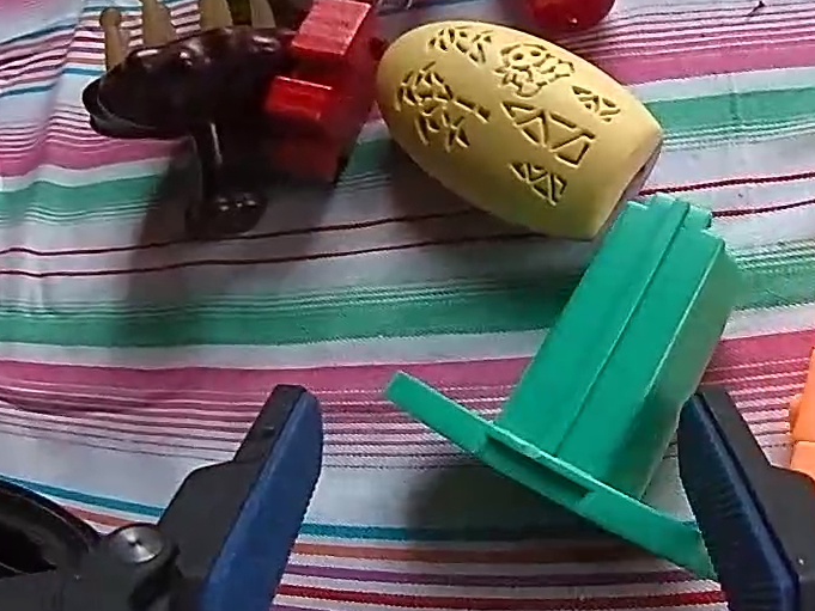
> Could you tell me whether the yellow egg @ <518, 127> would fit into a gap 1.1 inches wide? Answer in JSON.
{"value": false}
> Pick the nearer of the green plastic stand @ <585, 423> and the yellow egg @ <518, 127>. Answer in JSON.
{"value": "green plastic stand"}
